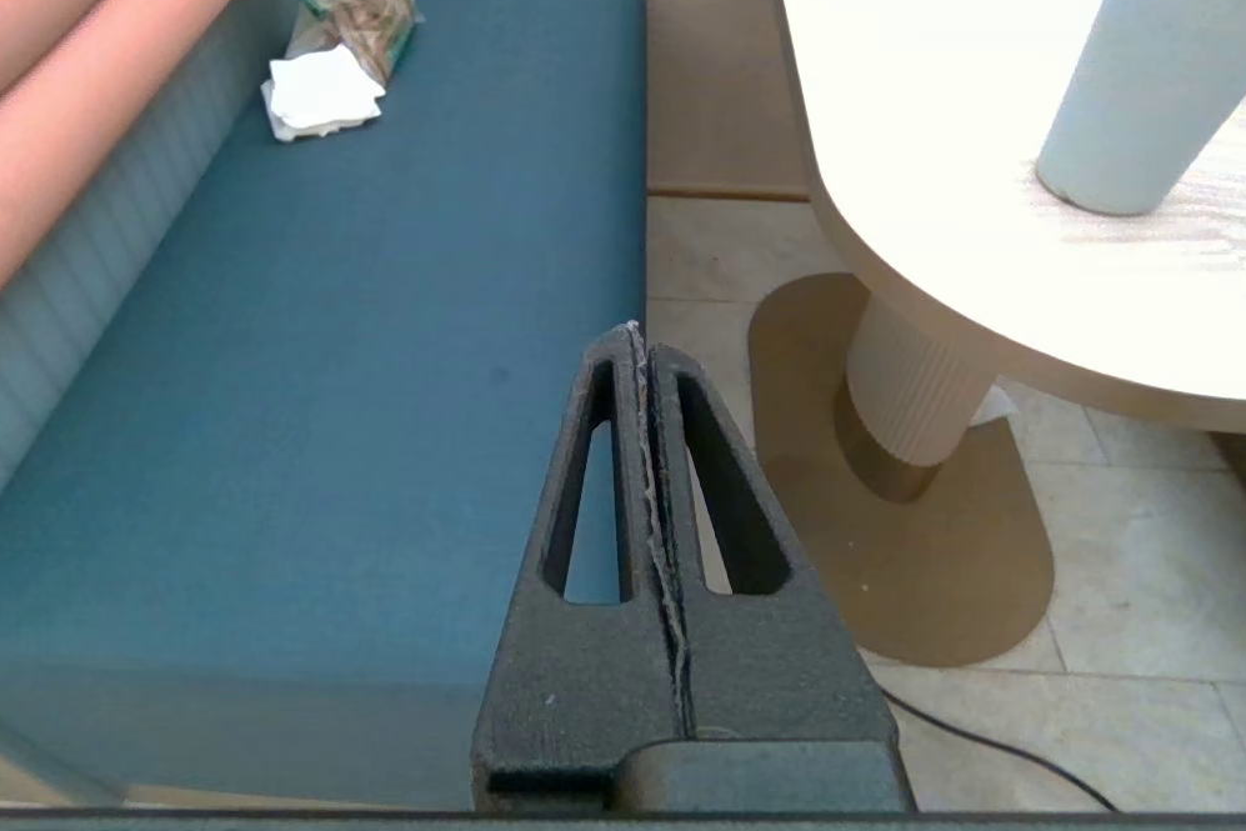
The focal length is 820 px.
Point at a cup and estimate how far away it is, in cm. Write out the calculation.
Location: (1172, 70)
Edges: (1101, 4), (1235, 109)
Size in the image = √((1235 − 1101)² + (109 − 4)²) = 170 px
Actual size ≈ 7.4 cm
Depth = focal length × actual size / size in the image = 820 × 7.4 / 170 = 35.7 cm
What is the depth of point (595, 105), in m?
1.033
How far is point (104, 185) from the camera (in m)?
0.813
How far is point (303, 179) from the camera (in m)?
0.945
